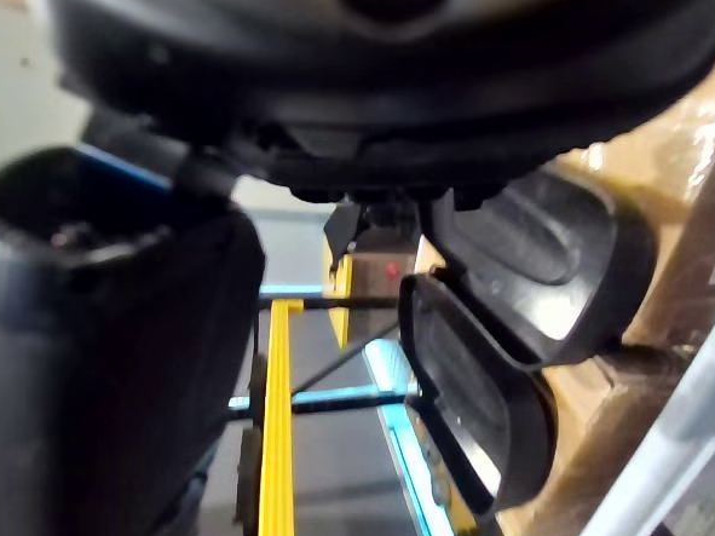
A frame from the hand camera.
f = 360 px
Operator: Between the point at column 11, row 359 and the point at column 392, row 174, which is further from where the shot was taken?
Robot: The point at column 392, row 174
Operator: Depth check: which is nearer the camera, the point at column 695, row 315 or the point at column 479, row 169?
Robot: The point at column 479, row 169
Operator: What distance is the point at column 223, row 252 from the camera at? (in centimetres) A rough figure will do.
Robot: 6 cm
